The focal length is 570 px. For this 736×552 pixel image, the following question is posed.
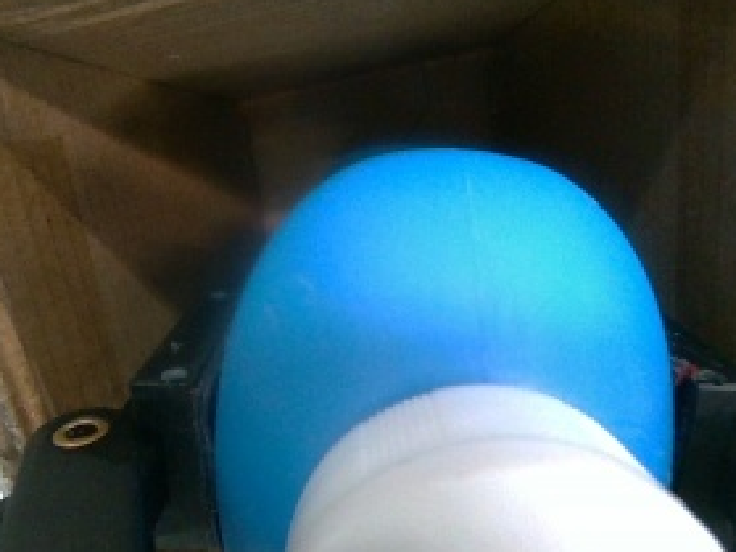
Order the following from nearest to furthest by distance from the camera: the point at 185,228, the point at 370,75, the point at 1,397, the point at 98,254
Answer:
the point at 1,397
the point at 98,254
the point at 185,228
the point at 370,75

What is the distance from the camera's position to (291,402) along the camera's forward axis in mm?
72

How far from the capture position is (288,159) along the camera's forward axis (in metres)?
0.211

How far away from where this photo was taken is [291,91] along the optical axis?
202 millimetres

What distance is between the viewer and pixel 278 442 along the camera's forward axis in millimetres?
73

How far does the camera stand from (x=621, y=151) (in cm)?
10.6

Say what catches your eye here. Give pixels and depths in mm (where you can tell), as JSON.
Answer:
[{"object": "blue bottle", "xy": [447, 336], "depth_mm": 69}, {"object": "ribbed white cap", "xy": [499, 508]}, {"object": "cardboard box", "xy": [67, 268], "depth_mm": 84}]

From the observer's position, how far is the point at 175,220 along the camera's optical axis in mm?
123

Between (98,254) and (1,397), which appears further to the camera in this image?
(98,254)

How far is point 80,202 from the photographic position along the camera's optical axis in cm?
9.0

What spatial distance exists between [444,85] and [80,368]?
16.5 centimetres

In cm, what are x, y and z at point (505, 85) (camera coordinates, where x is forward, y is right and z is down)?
(18.2, 4.3, -6.0)

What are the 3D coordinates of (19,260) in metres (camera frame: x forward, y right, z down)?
(0.073, -0.045, -0.002)

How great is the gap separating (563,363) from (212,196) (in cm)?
11.6

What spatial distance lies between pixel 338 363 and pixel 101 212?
0.053 metres

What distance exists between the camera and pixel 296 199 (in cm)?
21.5

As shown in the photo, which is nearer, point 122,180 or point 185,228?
point 122,180
